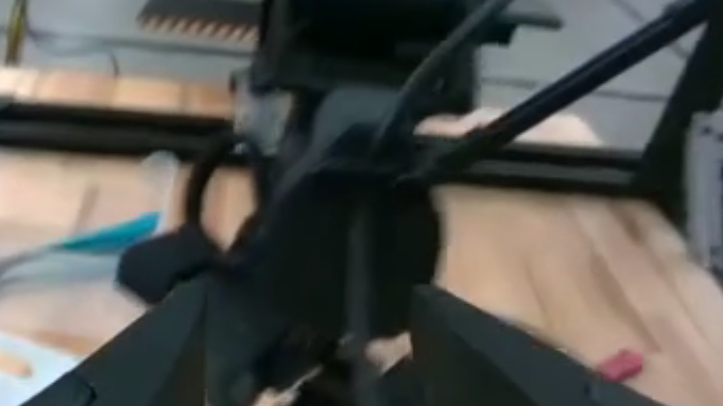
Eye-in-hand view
In this picture, how far from the camera is the surface at x=5, y=355 in centimetres? Just the number.
Answer:
37.0
Is the surface at x=321, y=246 at a shallower depth than the surface at x=655, y=268? Write 1 for yes and 0 for no.
Answer:
1
Report the depth value at the surface at x=681, y=246. Report lengths in centimetres. Just the number.
Answer:
72.1
The surface at x=388, y=242 or the surface at x=108, y=3: which one is farther away from the camera?
Answer:
surface at x=108, y=3
Straight-line distance, the surface at x=108, y=3 to the surface at x=5, y=355 in centimetres? Just the number.
Answer:
308.5
Distance, the surface at x=9, y=167 to the surface at x=681, y=246 in centimetres? Just the number.
Answer:
64.8
Find the depth of the surface at x=9, y=167. Report lengths in centimetres. Just the number.
Answer:
61.3
